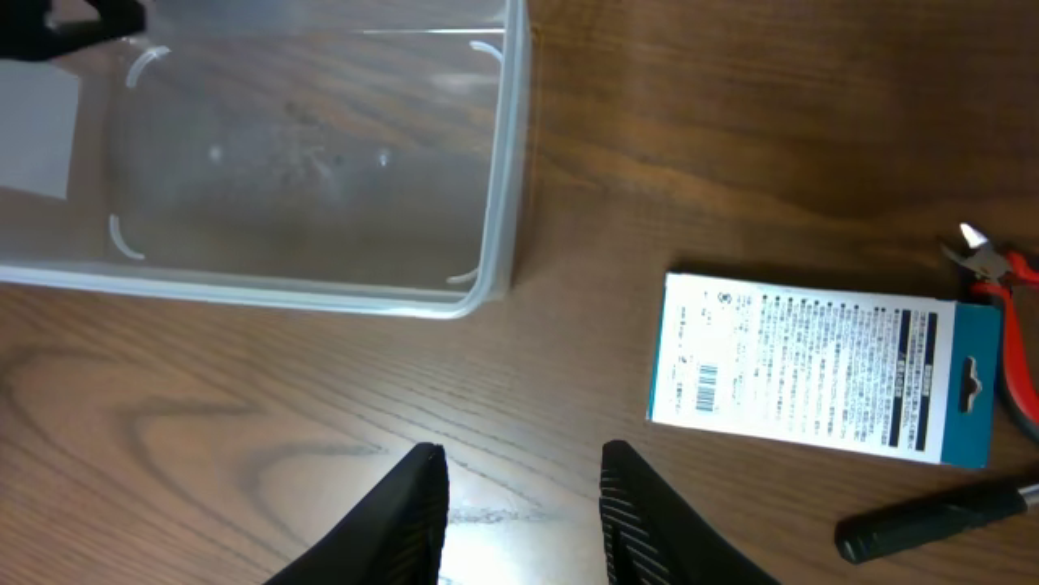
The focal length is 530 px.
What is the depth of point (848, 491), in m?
0.265
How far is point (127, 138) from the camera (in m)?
0.361
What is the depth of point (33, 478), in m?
0.359
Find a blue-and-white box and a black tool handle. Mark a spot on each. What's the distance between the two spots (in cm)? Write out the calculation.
Blue-and-white box: pixel (820, 372), depth ≈ 25.0 cm
Black tool handle: pixel (932, 519), depth ≈ 24.9 cm
Difference across the image ≈ 8.7 cm
Depth difference = 25.0 - 24.9 = 0.1 cm
Straight-line distance = √(difference across the image² + depth difference²) = √(8.7² + 0.1²) = 8.7 cm
